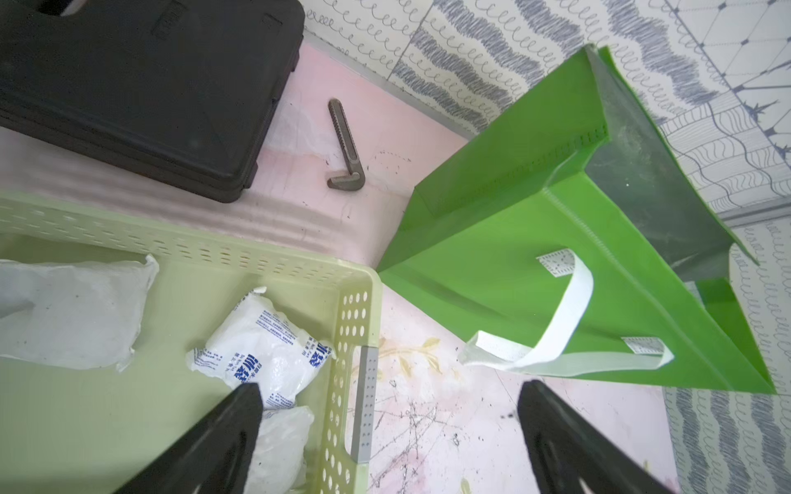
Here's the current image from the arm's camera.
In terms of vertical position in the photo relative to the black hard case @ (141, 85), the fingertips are further down.
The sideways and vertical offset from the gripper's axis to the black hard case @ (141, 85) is 8.0in left and 3.6in up.
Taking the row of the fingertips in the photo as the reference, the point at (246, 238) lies above it.
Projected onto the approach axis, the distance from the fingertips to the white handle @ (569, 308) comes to 3.0in.
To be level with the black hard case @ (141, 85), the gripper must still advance 7.6in.
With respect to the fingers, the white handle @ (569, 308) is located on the right.
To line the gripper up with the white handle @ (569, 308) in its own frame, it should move 4.4in right and 1.0in down.
